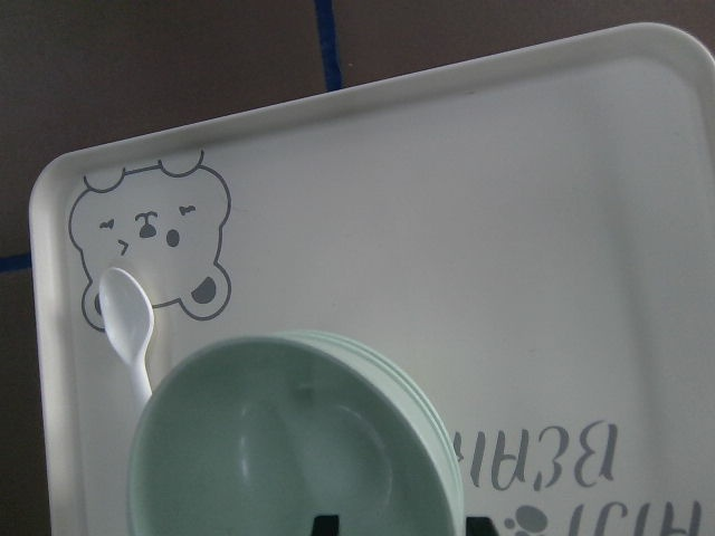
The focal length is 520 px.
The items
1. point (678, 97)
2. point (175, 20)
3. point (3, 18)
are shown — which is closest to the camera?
point (678, 97)

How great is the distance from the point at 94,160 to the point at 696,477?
365 millimetres

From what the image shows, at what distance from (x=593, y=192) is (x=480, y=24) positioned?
105 mm

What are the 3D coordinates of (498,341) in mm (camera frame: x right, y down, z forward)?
(69, 37, 256)

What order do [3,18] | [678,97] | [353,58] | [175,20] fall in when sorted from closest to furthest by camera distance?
[678,97] < [353,58] < [175,20] < [3,18]

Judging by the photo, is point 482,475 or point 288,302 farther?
point 288,302

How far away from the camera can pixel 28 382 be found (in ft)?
1.075

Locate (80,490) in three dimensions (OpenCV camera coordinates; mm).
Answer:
(-168, 135, 310)

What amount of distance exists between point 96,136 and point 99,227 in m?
0.058

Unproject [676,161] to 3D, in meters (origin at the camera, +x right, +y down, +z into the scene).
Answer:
(0.148, -0.049, 0.240)

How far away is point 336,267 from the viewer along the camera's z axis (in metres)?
0.279

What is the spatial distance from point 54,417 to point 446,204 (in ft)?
0.866

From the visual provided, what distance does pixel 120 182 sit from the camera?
0.316 m

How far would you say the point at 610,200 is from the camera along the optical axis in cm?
24.6

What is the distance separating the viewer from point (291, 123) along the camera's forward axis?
0.289m

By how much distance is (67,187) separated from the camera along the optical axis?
0.324m

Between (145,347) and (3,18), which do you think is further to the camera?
(3,18)

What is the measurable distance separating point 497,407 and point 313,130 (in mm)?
175

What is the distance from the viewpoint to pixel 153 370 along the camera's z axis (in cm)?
30.2

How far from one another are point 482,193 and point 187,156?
172 mm

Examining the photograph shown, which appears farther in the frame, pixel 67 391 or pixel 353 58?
pixel 67 391

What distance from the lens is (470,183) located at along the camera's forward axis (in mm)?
263

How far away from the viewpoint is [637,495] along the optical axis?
0.237 meters
